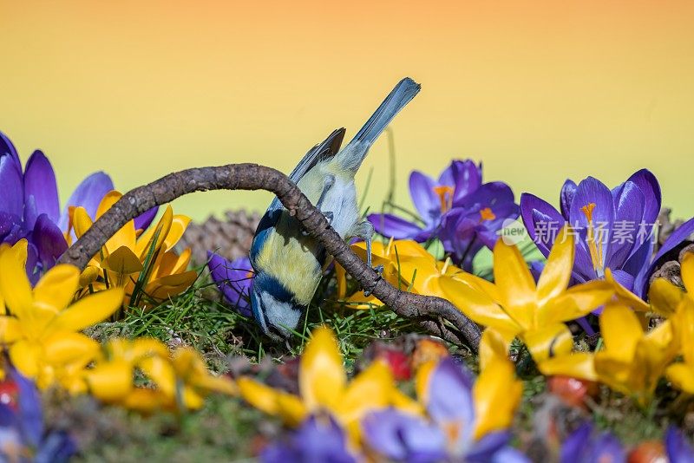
[INFO] the blue tit bird depth from viewpoint: 568 mm.
[INFO] depth of the purple crocus flower near (x=454, y=211): 579 mm.
[INFO] 3D distance between the bare branch near (x=296, y=209) and the pine cone near (x=221, y=236): 234 mm.
[INFO] the bare branch distance from viewpoint: 474 mm.
[INFO] spatial distance the blue tit bird near (x=336, y=199) to the surface at (x=473, y=218): 65 mm.
[INFO] the pine cone near (x=221, y=236) vs the yellow crocus flower near (x=528, y=298) farther: The pine cone.
